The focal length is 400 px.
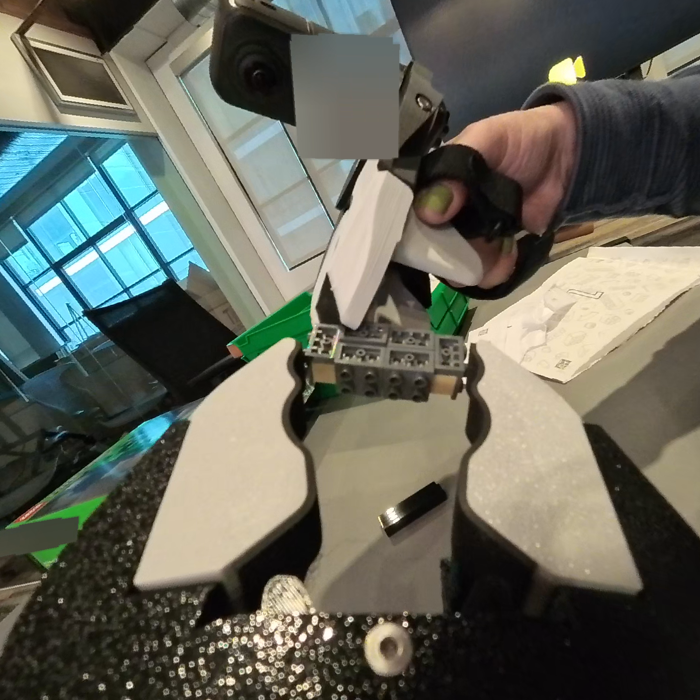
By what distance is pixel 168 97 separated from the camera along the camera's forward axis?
164.88 inches

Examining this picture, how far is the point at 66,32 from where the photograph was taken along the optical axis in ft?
11.545

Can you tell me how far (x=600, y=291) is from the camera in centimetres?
39.1

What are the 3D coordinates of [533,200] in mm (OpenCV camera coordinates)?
(103, -82, 218)

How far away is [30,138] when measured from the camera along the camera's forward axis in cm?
380.5

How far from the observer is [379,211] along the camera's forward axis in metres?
0.139

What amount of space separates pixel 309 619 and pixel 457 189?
0.526 feet

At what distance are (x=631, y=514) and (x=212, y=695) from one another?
0.069 metres

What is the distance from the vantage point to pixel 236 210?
4.510 m

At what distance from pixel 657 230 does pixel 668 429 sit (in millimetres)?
2643

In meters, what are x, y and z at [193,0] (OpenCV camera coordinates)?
(-1.083, -2.487, 3.116)

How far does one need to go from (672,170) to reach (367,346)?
0.225 meters

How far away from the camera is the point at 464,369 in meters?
0.124

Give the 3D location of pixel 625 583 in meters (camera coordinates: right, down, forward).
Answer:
(0.042, 0.036, 0.055)

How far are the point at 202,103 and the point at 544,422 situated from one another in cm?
499.0

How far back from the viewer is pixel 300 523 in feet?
0.228

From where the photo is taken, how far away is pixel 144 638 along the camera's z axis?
5.5 centimetres
